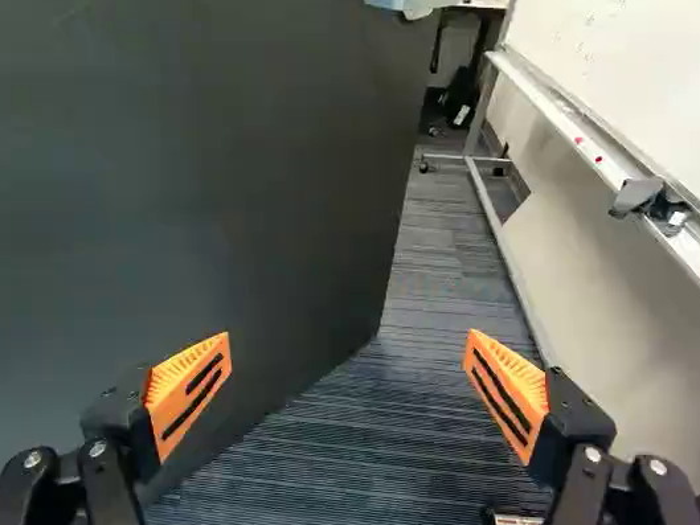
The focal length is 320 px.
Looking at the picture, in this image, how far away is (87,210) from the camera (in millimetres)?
363

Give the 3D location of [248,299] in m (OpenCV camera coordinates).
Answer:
(-0.208, 0.076, 0.635)

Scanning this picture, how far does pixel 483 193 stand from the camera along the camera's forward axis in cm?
175.9

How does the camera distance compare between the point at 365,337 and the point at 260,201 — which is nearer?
the point at 260,201

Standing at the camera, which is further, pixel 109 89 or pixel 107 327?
pixel 107 327

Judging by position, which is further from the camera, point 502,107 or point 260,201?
point 502,107

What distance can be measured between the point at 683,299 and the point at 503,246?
2.613 feet

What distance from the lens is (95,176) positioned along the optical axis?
351 millimetres

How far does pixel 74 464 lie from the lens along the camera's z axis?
96 millimetres

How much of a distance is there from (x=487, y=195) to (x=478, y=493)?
4.646 feet

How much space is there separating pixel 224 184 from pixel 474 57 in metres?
2.71

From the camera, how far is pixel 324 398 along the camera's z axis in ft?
3.36

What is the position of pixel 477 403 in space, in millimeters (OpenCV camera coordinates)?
(414, 464, 1037)

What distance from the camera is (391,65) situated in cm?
56.9

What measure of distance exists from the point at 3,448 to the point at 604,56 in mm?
1528

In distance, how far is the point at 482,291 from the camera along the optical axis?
1.38 meters

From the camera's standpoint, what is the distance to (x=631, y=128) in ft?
2.52
